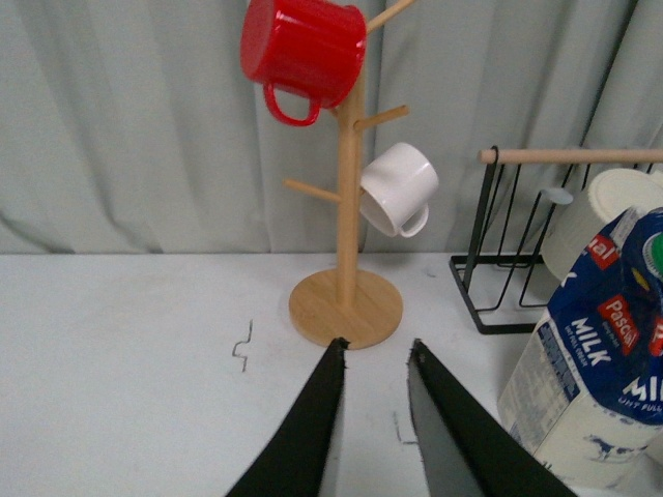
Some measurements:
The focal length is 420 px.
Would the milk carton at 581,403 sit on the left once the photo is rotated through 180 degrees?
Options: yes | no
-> yes
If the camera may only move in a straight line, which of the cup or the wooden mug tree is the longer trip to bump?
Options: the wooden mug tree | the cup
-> the wooden mug tree
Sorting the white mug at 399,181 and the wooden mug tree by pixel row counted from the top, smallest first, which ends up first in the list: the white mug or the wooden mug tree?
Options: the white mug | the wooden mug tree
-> the white mug
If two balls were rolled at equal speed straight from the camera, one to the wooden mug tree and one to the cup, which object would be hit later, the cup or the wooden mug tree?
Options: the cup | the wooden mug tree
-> the wooden mug tree
